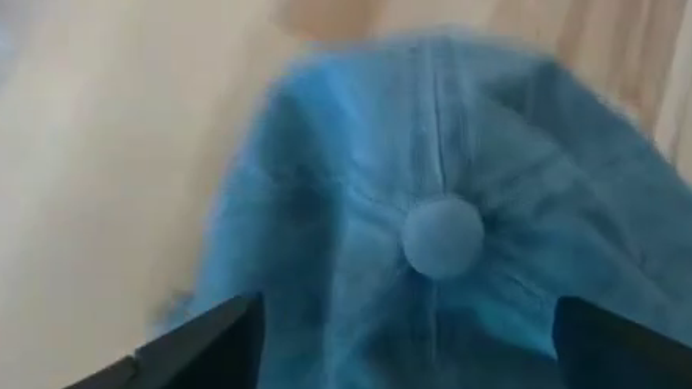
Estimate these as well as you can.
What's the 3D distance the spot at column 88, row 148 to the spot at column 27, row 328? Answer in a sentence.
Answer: I'd say 6.7 centimeters.
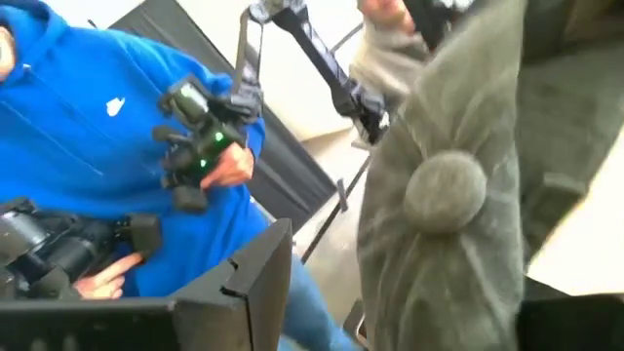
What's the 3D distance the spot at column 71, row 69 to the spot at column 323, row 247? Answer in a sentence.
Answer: I'd say 176.0 centimeters.
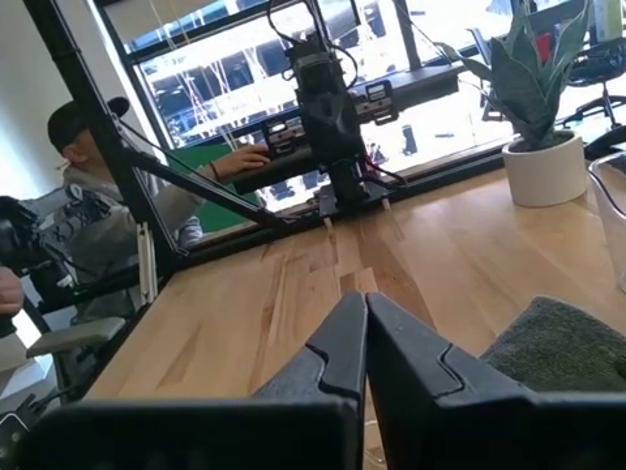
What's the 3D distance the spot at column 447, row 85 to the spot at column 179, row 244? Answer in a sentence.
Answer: I'd say 56.5 centimeters.
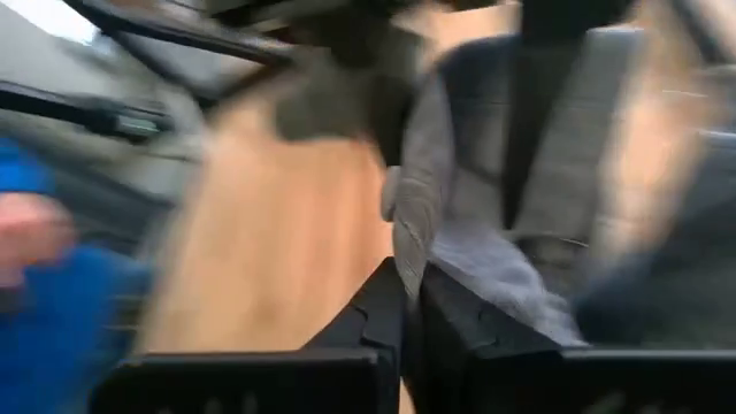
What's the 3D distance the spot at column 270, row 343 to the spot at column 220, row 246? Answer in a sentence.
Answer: I'd say 20.1 centimeters.
